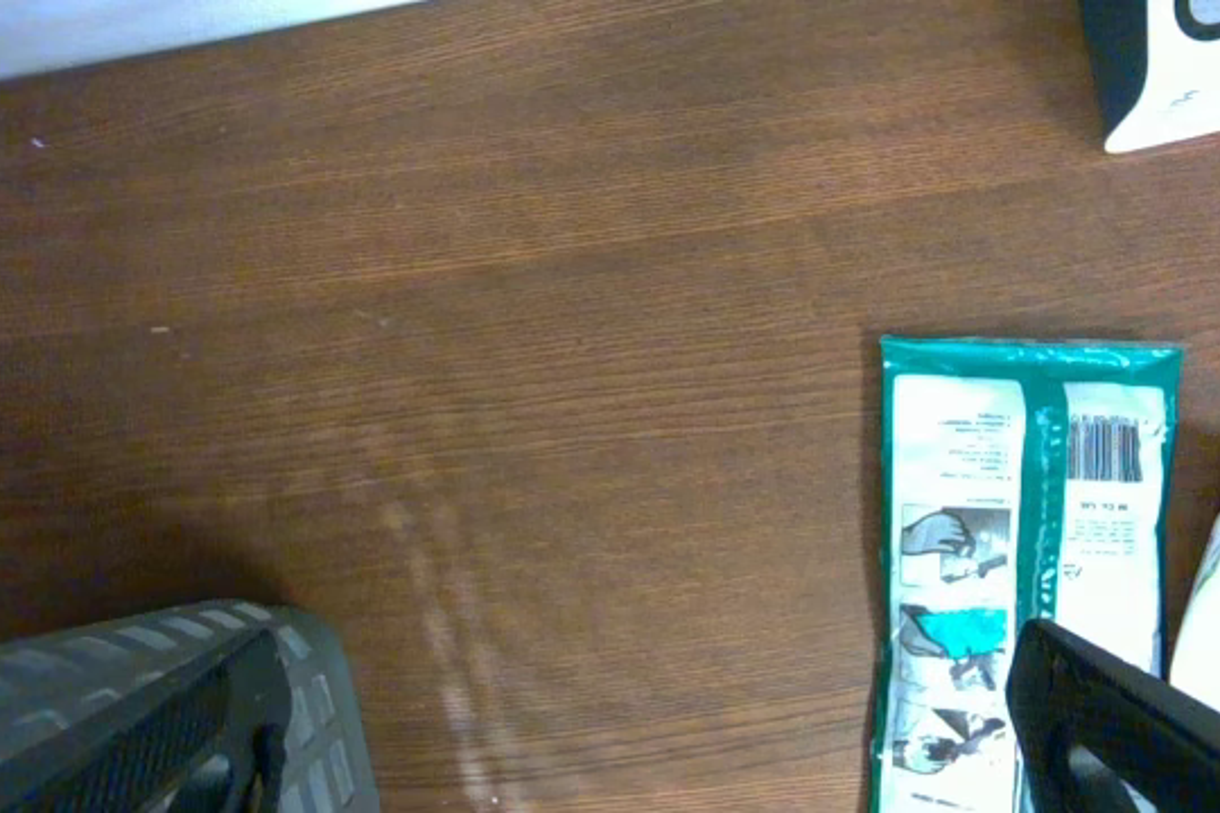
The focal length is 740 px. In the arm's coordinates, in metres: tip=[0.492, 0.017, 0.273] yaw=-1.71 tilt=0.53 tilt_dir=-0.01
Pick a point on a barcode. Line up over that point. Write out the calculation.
Barcode: pixel (1105, 443)
Spot straight below the gripper: (692, 510)
Gap right in the image ~ 0.196 m
Gap up in the image ~ 0.035 m
Image right, in the arm's axes = (cos(yaw), sin(yaw)) = (cos(-1.71), sin(-1.71)) = (-0.139, -0.990)
Image up, in the arm's axes = (-sin(yaw), cos(yaw)) = (0.990, -0.139)
Move = gap right * image right + gap up * image up = 0.196 * (-0.139, -0.990) + 0.035 * (0.990, -0.139) = (0.007, -0.199) m
Goal = tip + move = (0.492, 0.017) + (0.007, -0.199) = (0.499, -0.182) m
Length of the move = sqrt(0.007**2 + (-0.199)**2) = 0.199 m
Lined up already (within 0.02 m)? 0.199 >= 0.02, so no
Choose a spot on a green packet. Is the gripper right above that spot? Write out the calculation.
Green packet: pixel (1029, 425)
Spot straight below the gripper: (692, 510)
Gap right in the image ~ 0.160 m
Gap up in the image ~ 0.043 m
Image right, in the arm's axes = (cos(yaw), sin(yaw)) = (cos(-1.71), sin(-1.71)) = (-0.139, -0.990)
Image up, in the arm's axes = (-sin(yaw), cos(yaw)) = (0.990, -0.139)
Move = gap right * image right + gap up * image up = 0.160 * (-0.139, -0.990) + 0.043 * (0.990, -0.139) = (0.020, -0.164) m
Goal = tip + move = (0.492, 0.017) + (0.020, -0.164) = (0.512, -0.147) m
Length of the move = sqrt(0.020**2 + (-0.164)**2) = 0.165 m
Lined up (within 0.02 m)? 0.165 >= 0.02, so no
